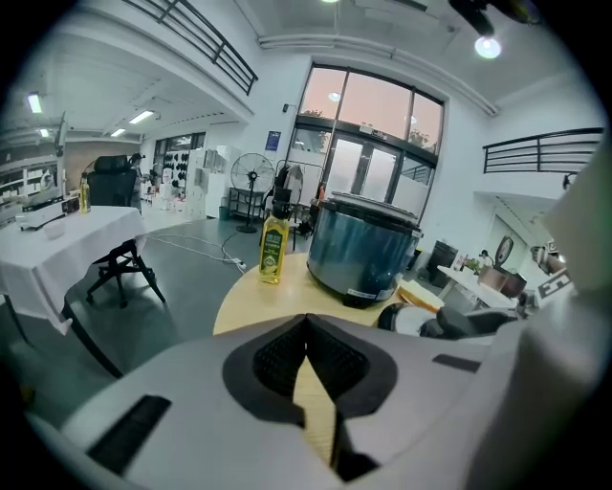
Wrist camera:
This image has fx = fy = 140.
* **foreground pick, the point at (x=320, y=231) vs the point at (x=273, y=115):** the point at (x=320, y=231)
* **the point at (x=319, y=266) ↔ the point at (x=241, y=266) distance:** 1.5 m
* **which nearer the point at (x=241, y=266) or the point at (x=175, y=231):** the point at (x=241, y=266)
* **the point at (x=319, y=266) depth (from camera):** 0.3 m
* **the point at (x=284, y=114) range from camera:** 2.6 m
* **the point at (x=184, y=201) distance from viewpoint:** 3.3 m
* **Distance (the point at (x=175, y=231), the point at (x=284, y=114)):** 3.2 m
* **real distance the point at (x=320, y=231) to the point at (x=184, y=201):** 4.6 m
